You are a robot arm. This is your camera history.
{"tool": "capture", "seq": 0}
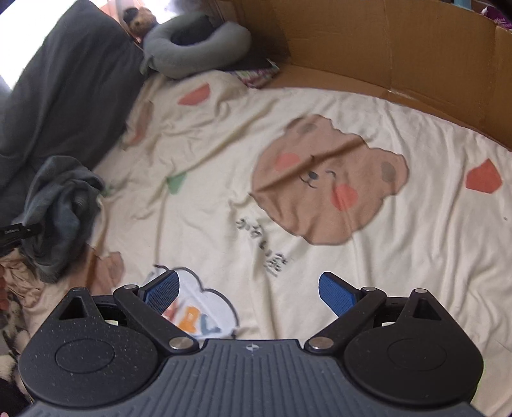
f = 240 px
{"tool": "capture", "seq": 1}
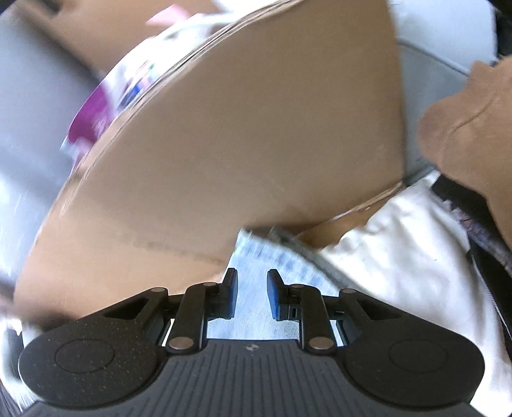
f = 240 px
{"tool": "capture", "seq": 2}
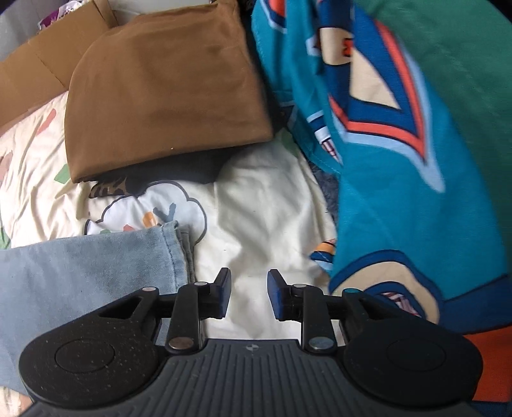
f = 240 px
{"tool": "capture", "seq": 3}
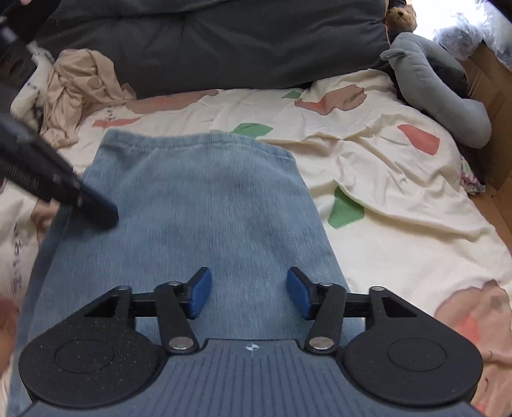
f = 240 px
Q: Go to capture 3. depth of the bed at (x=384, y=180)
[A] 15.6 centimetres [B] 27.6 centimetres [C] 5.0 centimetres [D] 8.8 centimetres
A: [B] 27.6 centimetres
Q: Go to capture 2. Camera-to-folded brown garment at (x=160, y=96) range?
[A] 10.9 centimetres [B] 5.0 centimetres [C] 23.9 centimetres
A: [C] 23.9 centimetres
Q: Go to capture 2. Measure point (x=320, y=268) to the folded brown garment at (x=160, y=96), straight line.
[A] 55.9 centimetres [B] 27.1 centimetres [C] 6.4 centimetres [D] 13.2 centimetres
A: [B] 27.1 centimetres
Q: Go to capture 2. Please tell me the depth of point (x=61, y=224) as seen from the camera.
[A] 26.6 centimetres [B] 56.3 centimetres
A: [A] 26.6 centimetres
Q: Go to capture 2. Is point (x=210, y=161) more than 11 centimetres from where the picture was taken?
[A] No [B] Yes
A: [B] Yes
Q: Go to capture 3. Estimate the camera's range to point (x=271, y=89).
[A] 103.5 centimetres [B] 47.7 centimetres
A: [B] 47.7 centimetres
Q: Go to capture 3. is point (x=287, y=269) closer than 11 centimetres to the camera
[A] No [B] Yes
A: [A] No
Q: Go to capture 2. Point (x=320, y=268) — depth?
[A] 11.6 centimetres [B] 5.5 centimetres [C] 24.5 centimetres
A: [C] 24.5 centimetres
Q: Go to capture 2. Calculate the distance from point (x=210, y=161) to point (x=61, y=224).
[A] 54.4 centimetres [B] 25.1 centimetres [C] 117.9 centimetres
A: [B] 25.1 centimetres
